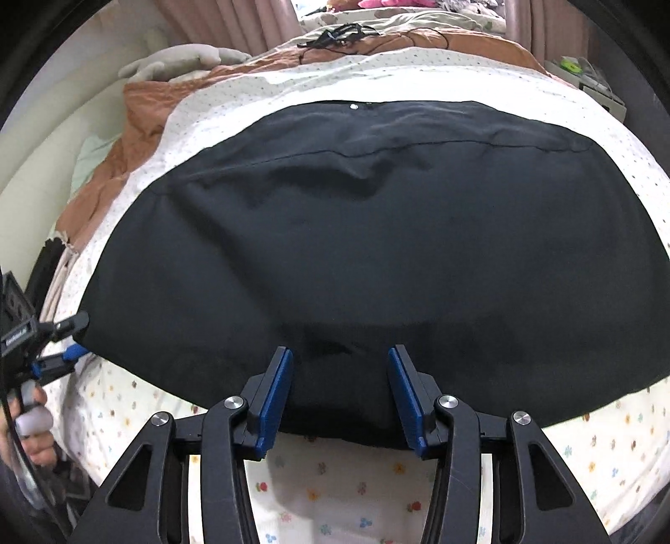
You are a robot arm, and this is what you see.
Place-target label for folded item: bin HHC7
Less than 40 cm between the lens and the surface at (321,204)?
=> yes
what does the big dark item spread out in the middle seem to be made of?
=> It seems to be made of smooth woven fabric.
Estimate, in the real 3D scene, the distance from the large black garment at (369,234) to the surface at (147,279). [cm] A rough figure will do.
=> 19
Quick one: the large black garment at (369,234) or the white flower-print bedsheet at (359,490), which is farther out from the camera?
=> large black garment
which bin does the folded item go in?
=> Bin HHC7
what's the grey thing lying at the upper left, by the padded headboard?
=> It looks like a grey stuffed toy.
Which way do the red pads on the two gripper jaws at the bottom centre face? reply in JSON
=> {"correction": "the pads are blue, not red", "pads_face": "inward, toward each other"}
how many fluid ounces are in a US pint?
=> There are 16 US fluid ounces in a US pint.
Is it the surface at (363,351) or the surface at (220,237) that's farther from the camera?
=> surface at (220,237)
